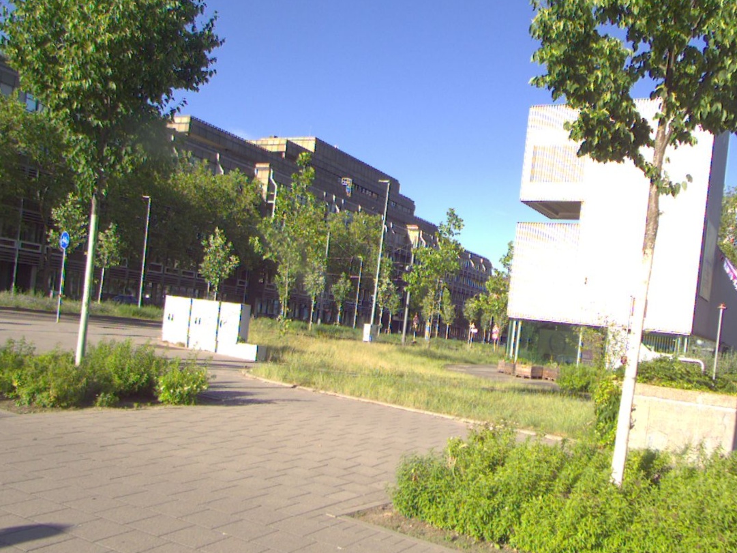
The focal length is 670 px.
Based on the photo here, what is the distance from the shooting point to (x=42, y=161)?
58564 millimetres

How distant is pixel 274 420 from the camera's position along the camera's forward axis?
8.33m

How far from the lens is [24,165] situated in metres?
59.7

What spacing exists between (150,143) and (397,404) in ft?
16.9

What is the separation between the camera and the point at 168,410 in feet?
27.5

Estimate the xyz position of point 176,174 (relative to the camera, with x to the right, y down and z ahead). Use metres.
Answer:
(-2.62, -1.33, 9.91)

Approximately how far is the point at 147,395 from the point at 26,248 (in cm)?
7005

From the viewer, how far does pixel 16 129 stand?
56831mm

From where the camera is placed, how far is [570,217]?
38.2m

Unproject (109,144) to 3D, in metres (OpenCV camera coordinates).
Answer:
(-3.34, -1.63, 9.45)

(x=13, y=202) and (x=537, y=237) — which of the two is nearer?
(x=537, y=237)

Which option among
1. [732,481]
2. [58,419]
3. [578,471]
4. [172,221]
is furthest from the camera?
[172,221]

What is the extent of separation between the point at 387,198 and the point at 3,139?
37765 mm

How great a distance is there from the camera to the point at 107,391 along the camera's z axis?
338 inches

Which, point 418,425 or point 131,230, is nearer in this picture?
point 418,425

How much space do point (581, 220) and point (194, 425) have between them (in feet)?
96.3

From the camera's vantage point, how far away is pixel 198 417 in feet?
26.8

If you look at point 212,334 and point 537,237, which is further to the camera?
point 537,237

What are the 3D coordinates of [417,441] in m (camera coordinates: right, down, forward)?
(0.59, 1.89, 7.86)

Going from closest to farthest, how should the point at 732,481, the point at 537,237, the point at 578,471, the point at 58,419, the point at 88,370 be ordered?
the point at 732,481 < the point at 578,471 < the point at 58,419 < the point at 88,370 < the point at 537,237

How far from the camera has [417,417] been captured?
9814 mm

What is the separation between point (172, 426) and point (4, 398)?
88.2 inches

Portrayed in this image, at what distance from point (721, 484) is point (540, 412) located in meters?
7.00
